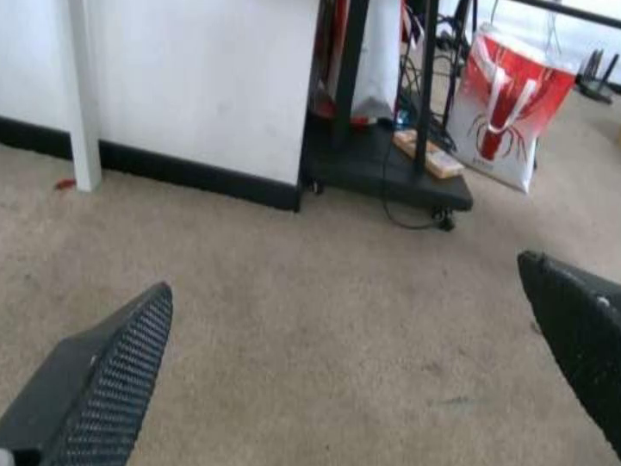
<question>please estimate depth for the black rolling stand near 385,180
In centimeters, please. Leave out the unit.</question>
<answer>97</answer>
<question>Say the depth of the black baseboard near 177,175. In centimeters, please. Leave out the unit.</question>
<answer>92</answer>
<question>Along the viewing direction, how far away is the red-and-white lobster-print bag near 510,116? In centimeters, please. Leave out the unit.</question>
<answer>122</answer>
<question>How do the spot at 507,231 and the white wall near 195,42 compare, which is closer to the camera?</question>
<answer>white wall near 195,42</answer>
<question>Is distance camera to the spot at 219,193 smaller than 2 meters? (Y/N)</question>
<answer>Y</answer>
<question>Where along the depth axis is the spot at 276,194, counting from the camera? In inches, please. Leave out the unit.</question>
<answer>37</answer>
